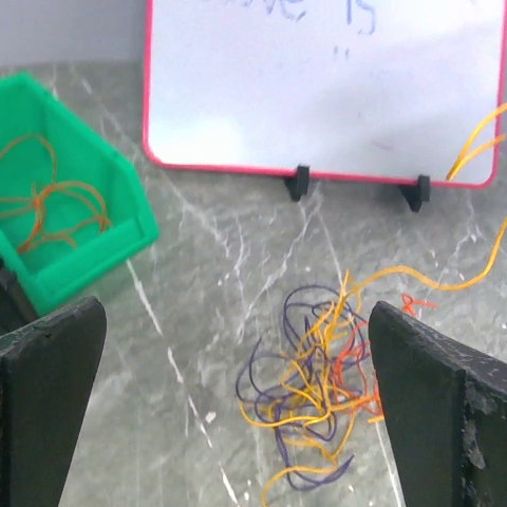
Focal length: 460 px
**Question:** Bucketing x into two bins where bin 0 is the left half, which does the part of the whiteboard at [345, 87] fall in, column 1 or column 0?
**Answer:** Column 1.

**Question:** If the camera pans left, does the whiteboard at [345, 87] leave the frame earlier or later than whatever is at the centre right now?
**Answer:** Earlier.

